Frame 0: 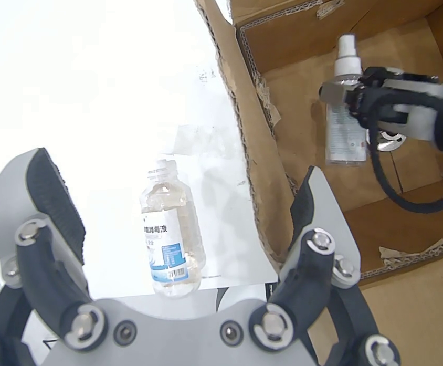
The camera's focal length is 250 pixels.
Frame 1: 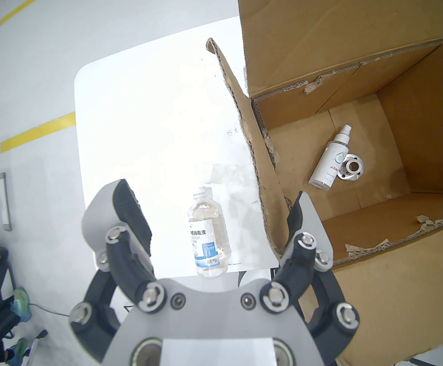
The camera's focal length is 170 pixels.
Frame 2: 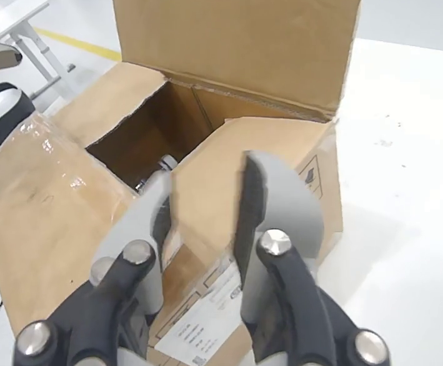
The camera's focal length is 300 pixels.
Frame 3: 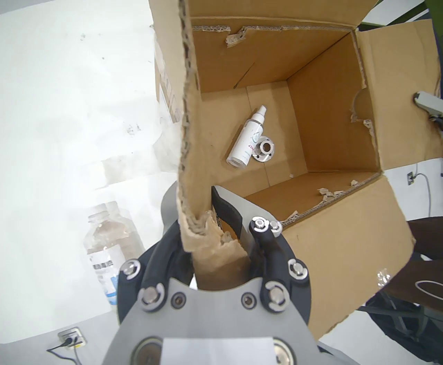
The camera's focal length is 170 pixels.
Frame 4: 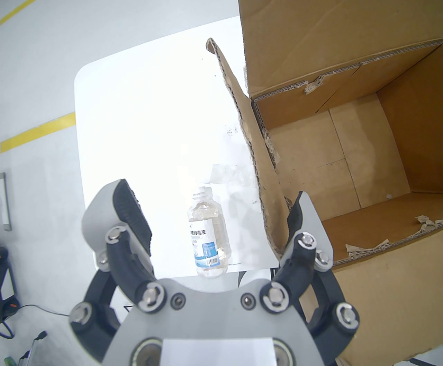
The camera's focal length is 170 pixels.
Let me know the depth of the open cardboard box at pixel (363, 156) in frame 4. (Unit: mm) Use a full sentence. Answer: Measured from the camera, the open cardboard box at pixel (363, 156) in frame 4 is 329 mm away.
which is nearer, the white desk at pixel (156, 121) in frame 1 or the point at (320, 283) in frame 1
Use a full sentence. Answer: Comparing how far the white desk at pixel (156, 121) in frame 1 and the point at (320, 283) in frame 1 are from the camera, the nearer is the point at (320, 283) in frame 1.
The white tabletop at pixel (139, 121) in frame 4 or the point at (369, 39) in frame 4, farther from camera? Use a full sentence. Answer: In terms of distance to the camera, between the white tabletop at pixel (139, 121) in frame 4 and the point at (369, 39) in frame 4 the larger belongs to the white tabletop at pixel (139, 121) in frame 4.
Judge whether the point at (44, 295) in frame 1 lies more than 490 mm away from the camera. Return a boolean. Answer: True
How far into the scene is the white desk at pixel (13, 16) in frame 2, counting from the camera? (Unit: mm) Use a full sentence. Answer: The distance from the camera to the white desk at pixel (13, 16) in frame 2 is 1769 mm.
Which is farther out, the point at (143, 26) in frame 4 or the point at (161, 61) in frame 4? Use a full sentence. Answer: Checking the point at (143, 26) in frame 4 against the point at (161, 61) in frame 4, the farther from the camera turns out to be the point at (143, 26) in frame 4.
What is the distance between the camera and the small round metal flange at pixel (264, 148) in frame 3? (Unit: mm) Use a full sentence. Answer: The z-distance from the camera to the small round metal flange at pixel (264, 148) in frame 3 is 359 mm.
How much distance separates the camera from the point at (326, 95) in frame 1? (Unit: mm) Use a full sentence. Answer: From where the picture was taken, the point at (326, 95) in frame 1 is about 264 mm away.
